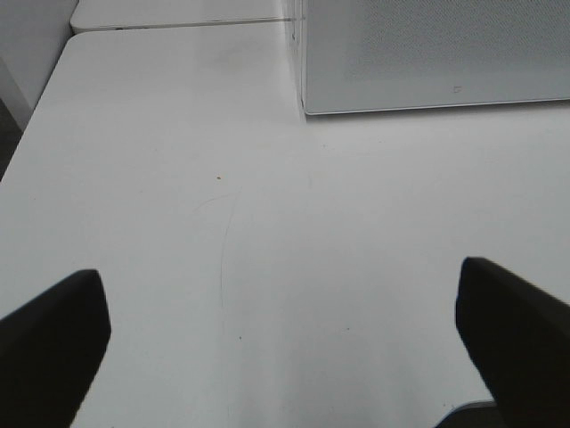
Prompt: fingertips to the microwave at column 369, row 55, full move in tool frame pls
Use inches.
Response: 3.8 in right; 1.7 in up; 15.3 in forward

